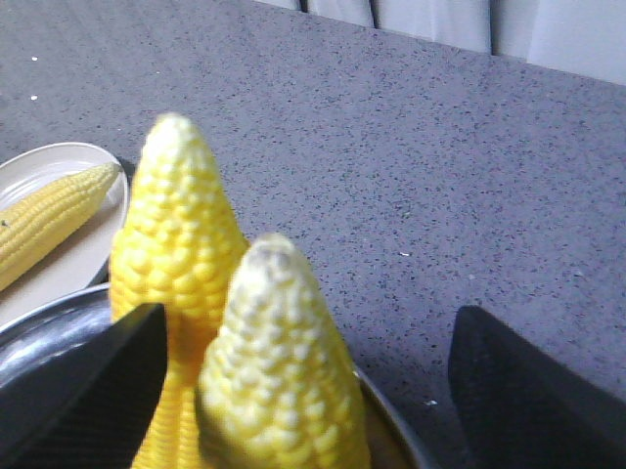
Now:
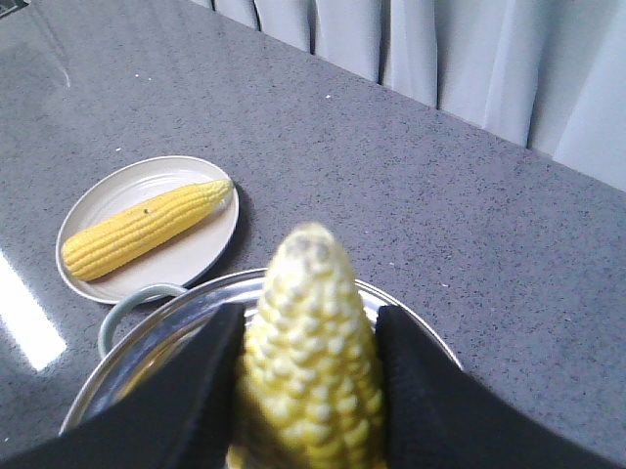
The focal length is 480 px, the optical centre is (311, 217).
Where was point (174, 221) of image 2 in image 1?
[42, 230]
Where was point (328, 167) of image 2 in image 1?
[246, 125]
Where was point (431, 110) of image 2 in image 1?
[368, 31]
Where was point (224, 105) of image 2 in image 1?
[119, 72]
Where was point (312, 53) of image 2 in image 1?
out of view
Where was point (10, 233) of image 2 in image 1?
out of view
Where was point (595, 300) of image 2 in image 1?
[610, 240]
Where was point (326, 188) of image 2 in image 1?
[245, 152]
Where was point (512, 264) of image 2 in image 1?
[490, 209]
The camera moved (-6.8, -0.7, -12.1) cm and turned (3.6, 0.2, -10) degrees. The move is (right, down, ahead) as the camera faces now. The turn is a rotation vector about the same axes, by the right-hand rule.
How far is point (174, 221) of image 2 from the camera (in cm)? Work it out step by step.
In image 1: (42, 230)
Lens distortion: small
With the camera's turn undone = (42, 230) rotated by (-3.6, -0.2, 10) degrees = (39, 213)
Shift in x = 39 - 174 = -135 px
Pixels from centre = 39 - 311 = -272 px
Depth = (focal length * move right - pixels from centre * move ahead) / shift = (480 * (-6.8) - (-272) * (-12.1)) / (-135) = (-3264 - 3291.2) / (-135) = -6555.2 / (-135) = 48.6 cm
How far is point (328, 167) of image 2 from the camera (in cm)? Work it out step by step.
In image 1: (246, 125)
Lens distortion: small
With the camera's turn undone = (246, 125) rotated by (-3.6, -0.2, 10) degrees = (259, 146)
Shift in x = 259 - 328 = -69 px
Pixels from centre = 259 - 311 = -52 px
Depth = (focal length * move right - pixels from centre * move ahead) / shift = (480 * (-6.8) - (-52) * (-12.1)) / (-69) = (-3264 - 629.2) / (-69) = -3893.2 / (-69) = 56.4 cm
